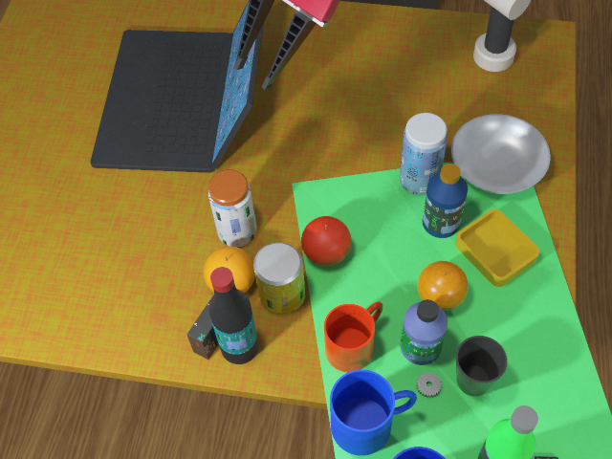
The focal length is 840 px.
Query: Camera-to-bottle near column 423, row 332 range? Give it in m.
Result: 1.20 m
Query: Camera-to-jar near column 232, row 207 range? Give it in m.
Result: 1.30 m
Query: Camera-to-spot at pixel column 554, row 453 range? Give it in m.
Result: 1.21 m
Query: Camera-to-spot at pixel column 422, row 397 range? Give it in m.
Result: 1.26 m
